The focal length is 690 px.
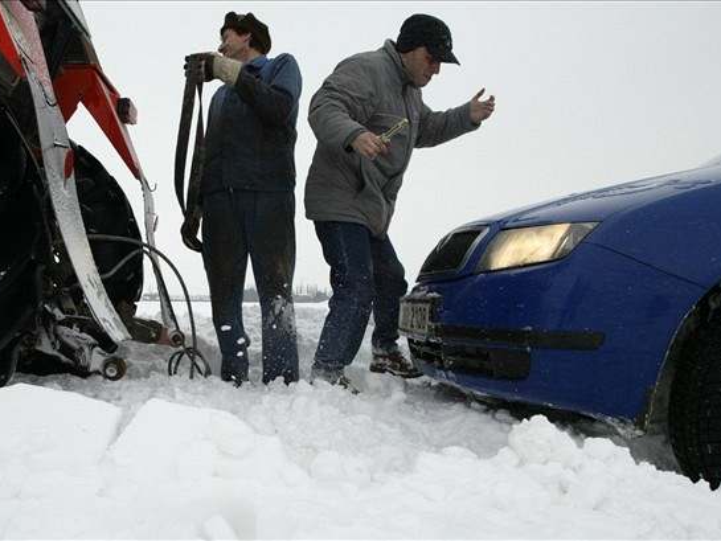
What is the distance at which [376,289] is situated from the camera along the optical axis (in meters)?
3.80

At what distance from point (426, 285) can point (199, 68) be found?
1371 mm

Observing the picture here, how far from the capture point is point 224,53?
3.39 metres

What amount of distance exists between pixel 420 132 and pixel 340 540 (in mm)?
3079

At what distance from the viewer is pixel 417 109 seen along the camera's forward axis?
3673mm

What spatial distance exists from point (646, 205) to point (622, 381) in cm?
55

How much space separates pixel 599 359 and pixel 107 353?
5.91 feet

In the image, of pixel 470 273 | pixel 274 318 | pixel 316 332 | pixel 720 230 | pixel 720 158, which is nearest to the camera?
pixel 720 230

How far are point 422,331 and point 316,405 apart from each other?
0.61m

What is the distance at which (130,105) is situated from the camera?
287cm

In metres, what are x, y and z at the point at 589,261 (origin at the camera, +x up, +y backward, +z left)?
(0.03, -2.18, -0.71)

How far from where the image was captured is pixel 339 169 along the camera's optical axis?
329 centimetres

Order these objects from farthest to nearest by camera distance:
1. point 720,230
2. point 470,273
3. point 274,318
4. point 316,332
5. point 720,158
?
point 316,332 → point 720,158 → point 274,318 → point 470,273 → point 720,230

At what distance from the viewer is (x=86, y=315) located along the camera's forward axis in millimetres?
2700

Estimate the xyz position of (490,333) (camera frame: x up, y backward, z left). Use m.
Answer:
(-0.22, -2.37, -0.44)

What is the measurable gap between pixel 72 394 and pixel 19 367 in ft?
4.09

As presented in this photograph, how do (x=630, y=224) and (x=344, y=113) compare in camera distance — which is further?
(x=344, y=113)

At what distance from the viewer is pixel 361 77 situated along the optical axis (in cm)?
333

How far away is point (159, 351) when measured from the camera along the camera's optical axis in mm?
3462

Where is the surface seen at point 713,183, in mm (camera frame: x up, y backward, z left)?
(277, -2234, -1119)

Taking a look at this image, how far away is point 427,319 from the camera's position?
2.71 metres

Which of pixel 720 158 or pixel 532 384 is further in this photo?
pixel 720 158

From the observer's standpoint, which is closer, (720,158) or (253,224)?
(253,224)
